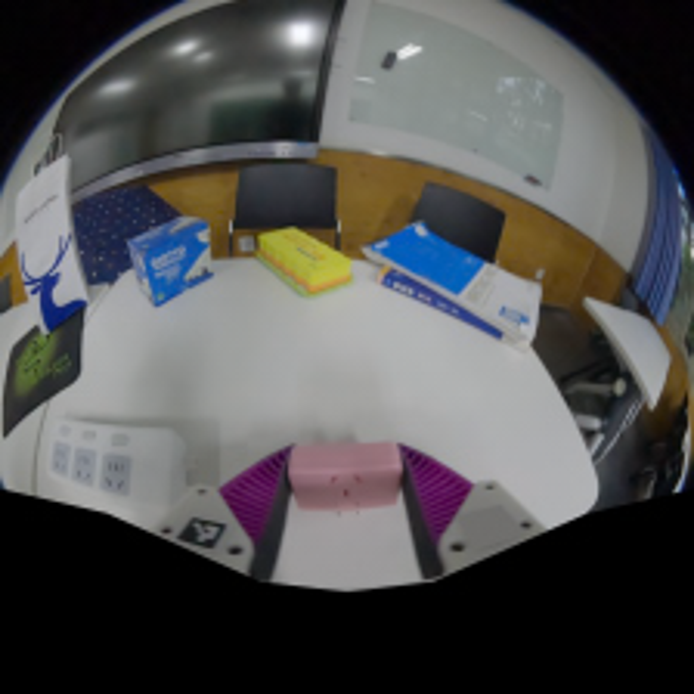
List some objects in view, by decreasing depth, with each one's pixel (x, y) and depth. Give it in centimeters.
- black chair: [456, 218], 107.9 cm
- black chair: [298, 196], 97.5 cm
- thick book: [395, 280], 40.3 cm
- yellow tissue pack: [311, 264], 34.9 cm
- blue box: [171, 258], 29.6 cm
- white folding table: [243, 367], 26.6 cm
- white power strip: [491, 518], 7.7 cm

